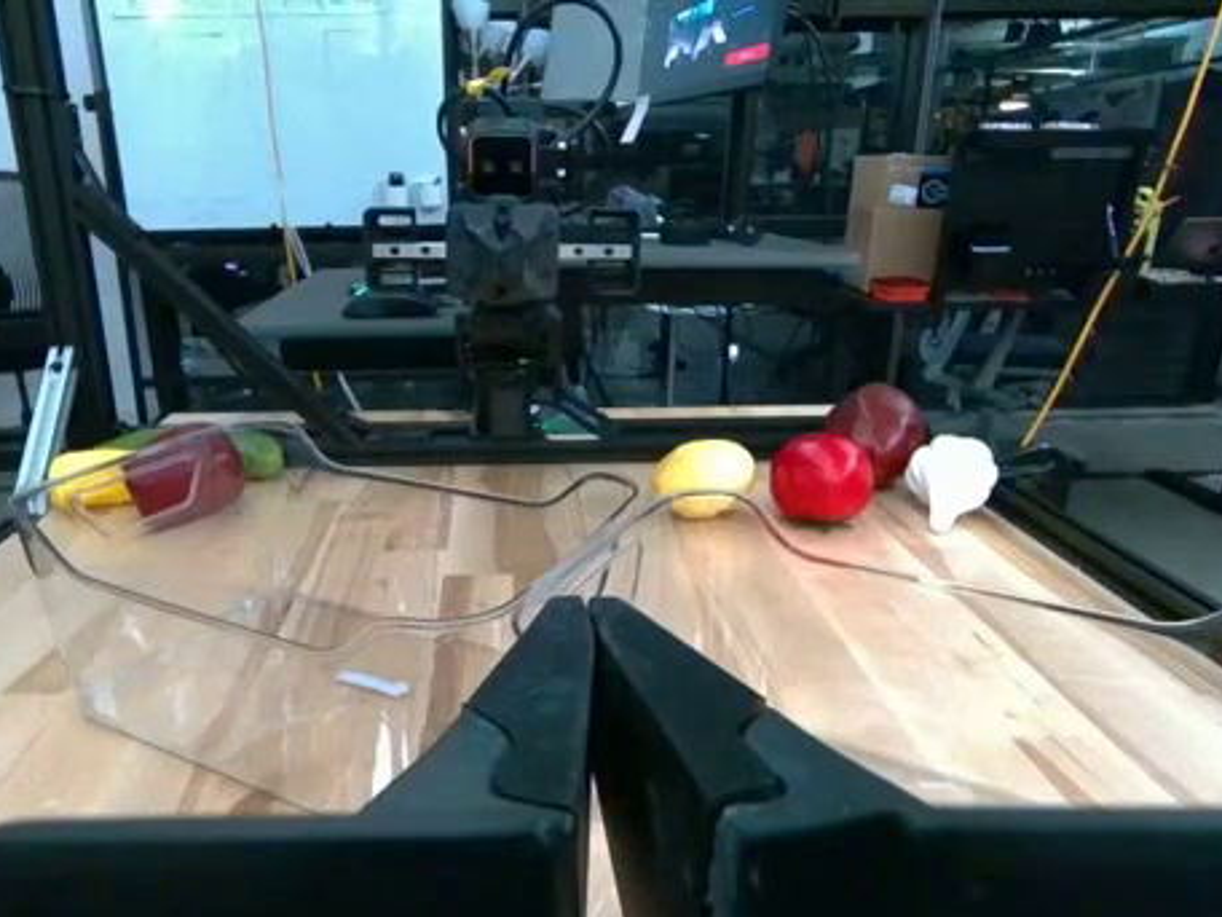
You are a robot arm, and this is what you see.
If you subtract the horizontal image position of the yellow lemon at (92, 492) from that of the fruit at (818, 470), measured from the left edge, is the result positive? Format: JSON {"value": "yes"}
Of the yellow lemon and the fruit at (818, 470), how many sit further right in the photo than the fruit at (818, 470): one or none? Format: JSON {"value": "none"}
